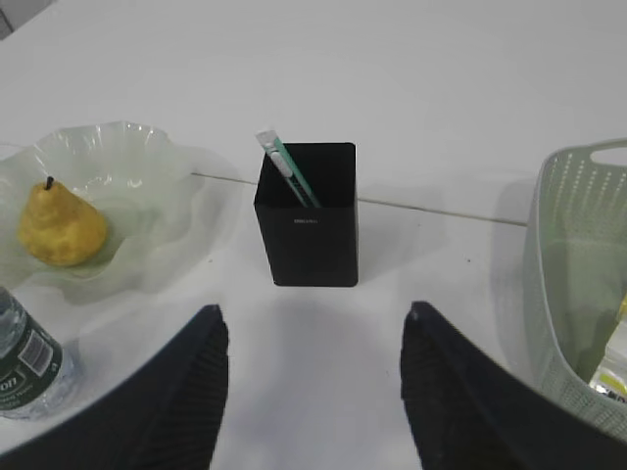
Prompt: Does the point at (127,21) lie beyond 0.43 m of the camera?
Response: Yes.

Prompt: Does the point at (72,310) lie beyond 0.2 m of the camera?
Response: Yes.

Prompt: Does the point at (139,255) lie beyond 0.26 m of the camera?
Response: Yes.

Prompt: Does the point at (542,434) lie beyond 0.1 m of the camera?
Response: No.

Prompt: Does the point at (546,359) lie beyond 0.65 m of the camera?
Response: No.

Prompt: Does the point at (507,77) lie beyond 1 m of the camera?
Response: No.

